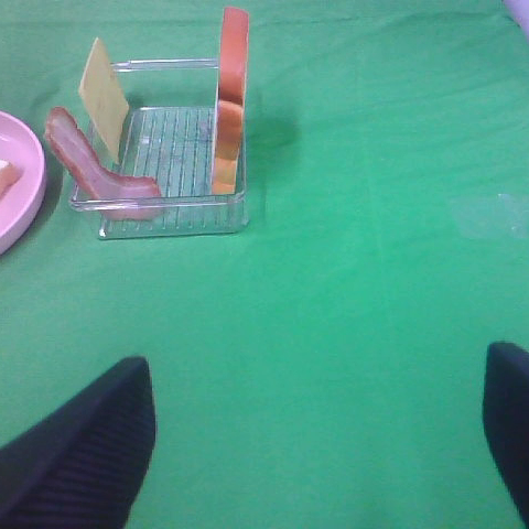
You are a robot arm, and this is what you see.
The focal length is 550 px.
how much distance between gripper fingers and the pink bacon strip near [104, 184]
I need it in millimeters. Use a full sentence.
Distance from the claw tips to the pink bacon strip near [104, 184] is estimated at 377 millimeters.
